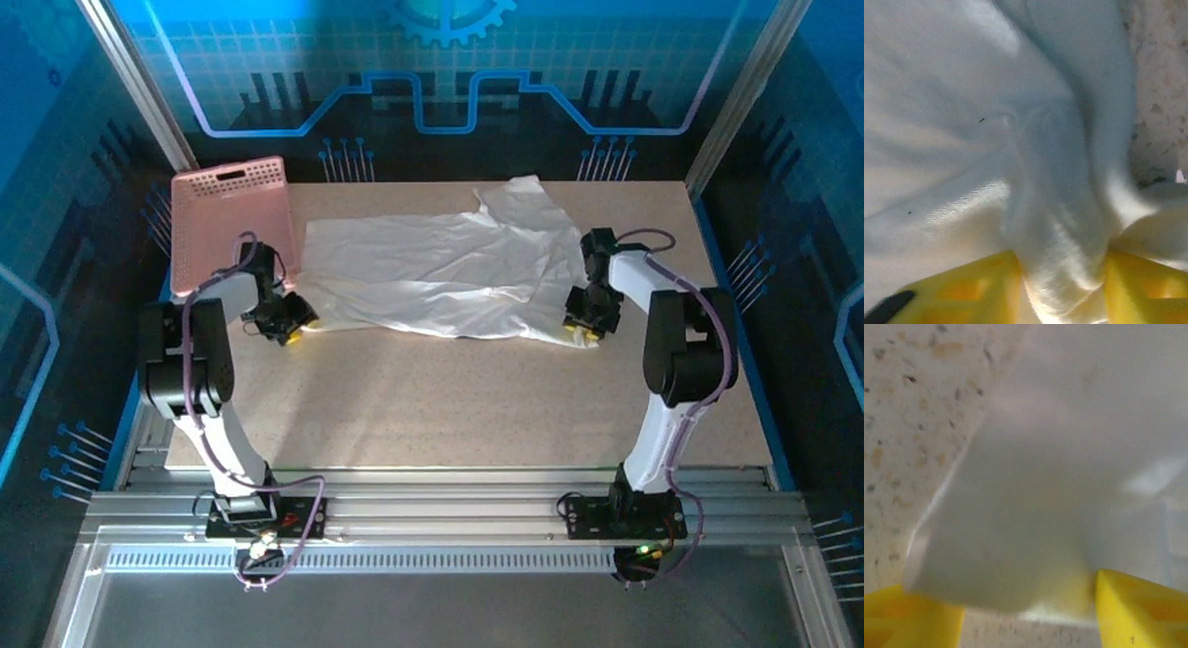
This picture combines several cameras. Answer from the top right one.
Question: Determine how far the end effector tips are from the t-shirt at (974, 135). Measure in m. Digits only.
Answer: 0.053

